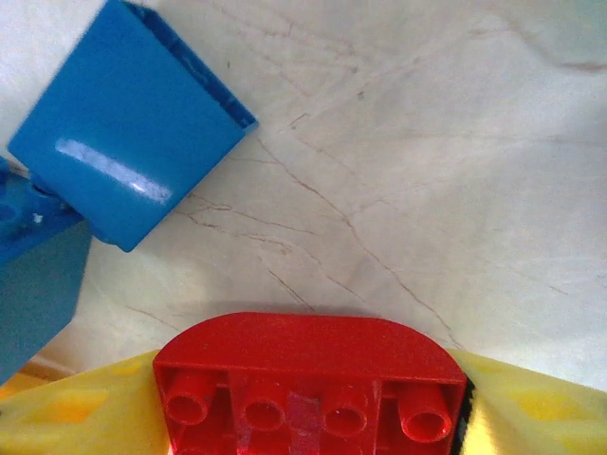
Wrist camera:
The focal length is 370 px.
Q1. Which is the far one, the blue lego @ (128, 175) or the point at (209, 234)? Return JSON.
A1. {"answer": "point at (209, 234)"}

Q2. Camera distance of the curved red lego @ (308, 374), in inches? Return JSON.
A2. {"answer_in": 2.9}

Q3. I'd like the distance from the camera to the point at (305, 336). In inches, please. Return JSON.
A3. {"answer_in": 3.3}

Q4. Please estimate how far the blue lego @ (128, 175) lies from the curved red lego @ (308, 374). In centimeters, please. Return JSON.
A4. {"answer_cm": 5.3}

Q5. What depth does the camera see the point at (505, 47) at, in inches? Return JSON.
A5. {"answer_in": 2.8}

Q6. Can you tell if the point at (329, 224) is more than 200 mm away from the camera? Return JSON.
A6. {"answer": false}

